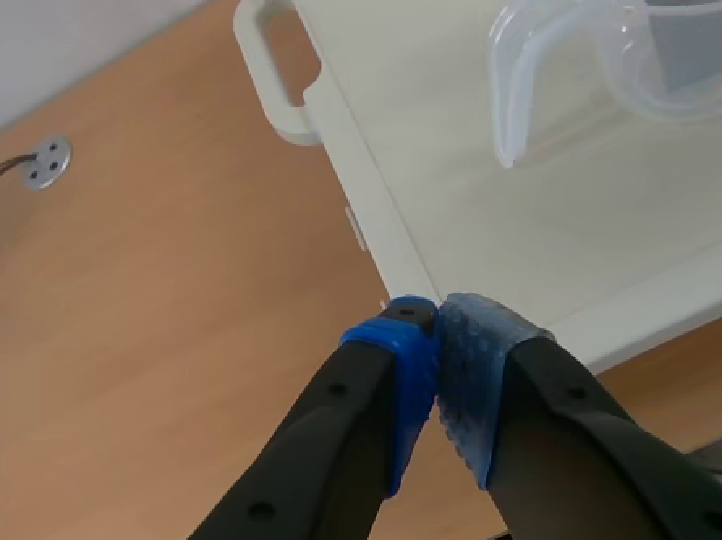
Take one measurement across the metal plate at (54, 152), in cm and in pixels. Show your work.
Real size ≈ 7.5 cm
Edge pixels: (25, 184), (69, 140)
Size in pixels = √((69 − 25)² + (184 − 140)²) = 62 px
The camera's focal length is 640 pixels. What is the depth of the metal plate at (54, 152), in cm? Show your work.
Depth = focal length × real size / size in pixels = 640 × 7.5 / 62 = 77.4 cm
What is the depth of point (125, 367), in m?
0.617
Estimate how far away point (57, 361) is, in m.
0.649
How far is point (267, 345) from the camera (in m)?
0.577
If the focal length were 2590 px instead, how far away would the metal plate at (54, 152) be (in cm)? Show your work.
Depth = focal length × real size / size in pixels = 2590 × 7.5 / 62 = 313.3 cm
